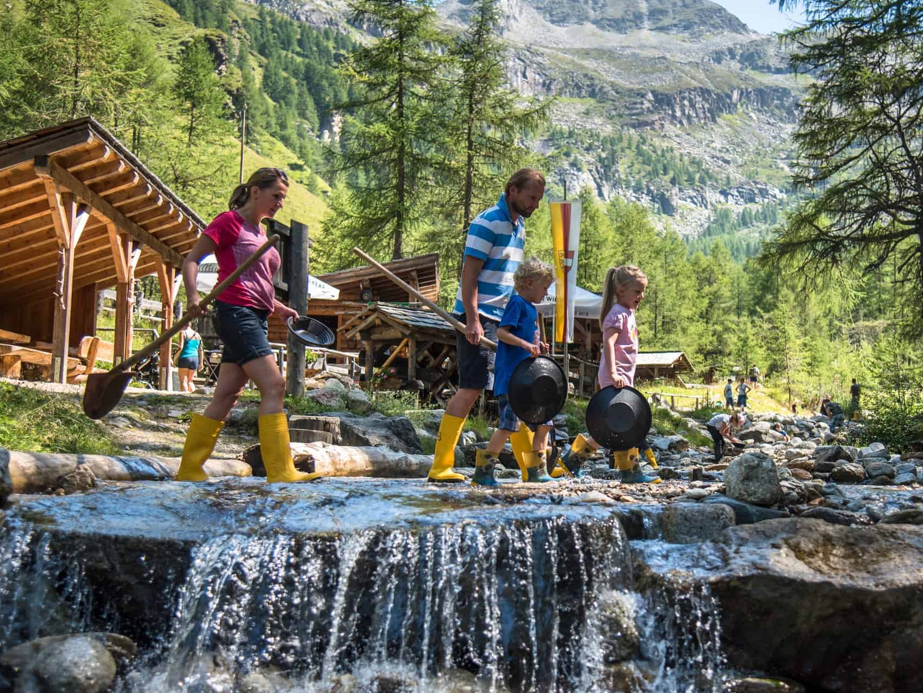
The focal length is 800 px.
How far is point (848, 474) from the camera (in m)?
8.055
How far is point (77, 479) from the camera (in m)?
5.047
